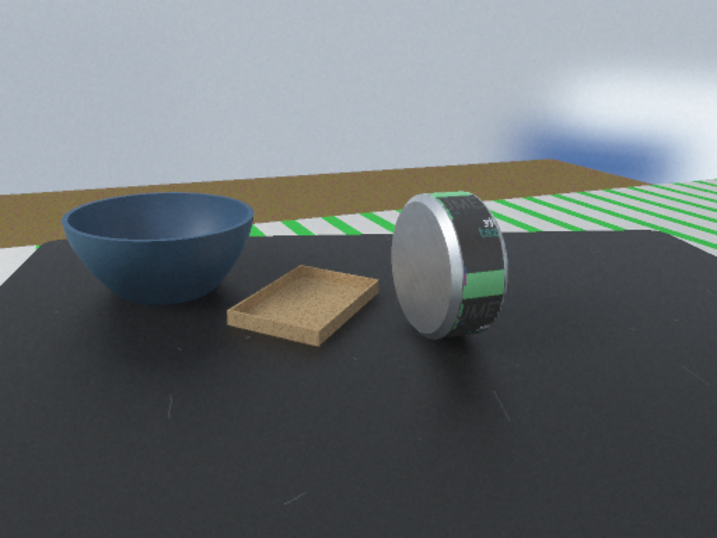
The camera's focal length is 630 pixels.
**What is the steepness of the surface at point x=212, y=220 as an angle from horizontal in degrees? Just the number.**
67

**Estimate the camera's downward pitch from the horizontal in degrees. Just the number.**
20

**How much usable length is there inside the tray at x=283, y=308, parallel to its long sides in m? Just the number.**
0.09

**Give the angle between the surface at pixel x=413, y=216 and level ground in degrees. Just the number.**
90

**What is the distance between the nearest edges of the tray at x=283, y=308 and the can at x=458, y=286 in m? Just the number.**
0.02

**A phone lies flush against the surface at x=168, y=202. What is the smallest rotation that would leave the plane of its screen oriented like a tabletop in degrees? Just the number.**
78

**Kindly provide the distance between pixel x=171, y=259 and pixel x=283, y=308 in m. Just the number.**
0.08

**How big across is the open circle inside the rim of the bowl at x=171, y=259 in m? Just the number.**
0.12

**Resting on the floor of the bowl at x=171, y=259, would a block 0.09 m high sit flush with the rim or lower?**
no

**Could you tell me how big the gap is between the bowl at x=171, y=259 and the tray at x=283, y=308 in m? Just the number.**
0.03

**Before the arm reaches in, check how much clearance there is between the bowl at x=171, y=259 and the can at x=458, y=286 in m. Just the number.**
0.10

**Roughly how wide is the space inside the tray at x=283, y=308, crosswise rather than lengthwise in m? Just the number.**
0.06

